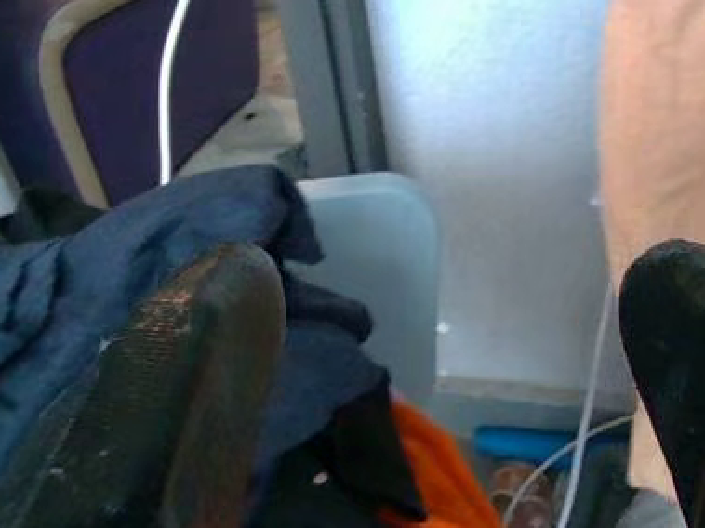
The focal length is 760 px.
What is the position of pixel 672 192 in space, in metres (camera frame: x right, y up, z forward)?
(0.099, 0.022, 0.226)

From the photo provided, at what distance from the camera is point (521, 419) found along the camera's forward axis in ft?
3.163

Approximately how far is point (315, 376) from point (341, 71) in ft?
1.892

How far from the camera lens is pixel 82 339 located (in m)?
0.276

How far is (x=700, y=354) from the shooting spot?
0.259ft

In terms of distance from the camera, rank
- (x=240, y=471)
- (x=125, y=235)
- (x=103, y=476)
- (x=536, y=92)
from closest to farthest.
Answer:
(x=103, y=476), (x=240, y=471), (x=125, y=235), (x=536, y=92)

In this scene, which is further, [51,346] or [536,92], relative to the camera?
[536,92]

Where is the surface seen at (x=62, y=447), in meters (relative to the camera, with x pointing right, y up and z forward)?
(-0.023, -0.015, 0.063)

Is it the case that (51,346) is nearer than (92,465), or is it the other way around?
(92,465)

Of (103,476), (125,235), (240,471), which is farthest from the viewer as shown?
(125,235)

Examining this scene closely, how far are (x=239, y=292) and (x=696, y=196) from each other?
0.181m

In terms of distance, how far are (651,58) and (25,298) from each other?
0.795ft

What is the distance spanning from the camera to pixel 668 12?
0.692 ft

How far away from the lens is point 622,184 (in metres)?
0.235

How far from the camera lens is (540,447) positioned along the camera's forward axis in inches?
36.63

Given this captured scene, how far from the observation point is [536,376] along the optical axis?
1001 mm

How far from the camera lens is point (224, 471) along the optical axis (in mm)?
78

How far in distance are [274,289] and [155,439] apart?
0.141 ft

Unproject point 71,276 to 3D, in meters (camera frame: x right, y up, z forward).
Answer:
(-0.106, -0.004, 0.293)

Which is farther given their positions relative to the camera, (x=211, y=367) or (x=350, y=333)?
(x=350, y=333)

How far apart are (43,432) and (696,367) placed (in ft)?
0.213

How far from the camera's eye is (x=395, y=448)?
30.3 centimetres
